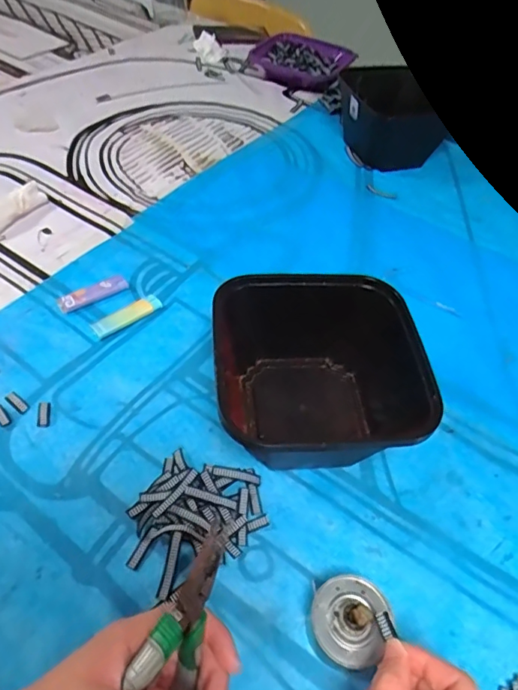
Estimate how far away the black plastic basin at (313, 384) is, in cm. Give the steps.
Endpoints: (214, 377), (435, 379)
Actual span ≈ 20.6 cm
Apparent span = √((435 - 214)² + (379 - 377)²) = 221 px
Focal length ≈ 500 px
Depth = focal length × actual span / apparent span = 500 × 20.6 / 221 = 46.6 cm
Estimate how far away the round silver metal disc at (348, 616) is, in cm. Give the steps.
Endpoints: (353, 574), (353, 671)
Actual span ≈ 7.1 cm
Apparent span = 671 - 574 = 97 px
Depth = focal length × actual span / apparent span = 500 × 7.1 / 97 = 36.6 cm
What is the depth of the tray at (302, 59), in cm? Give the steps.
Endpoints: (250, 49), (338, 74)
Actual span ≈ 18.5 cm
Apparent span = √((338 - 250)² + (74 - 49)²) = 91 px
Depth = focal length × actual span / apparent span = 500 × 18.5 / 91 = 101.6 cm
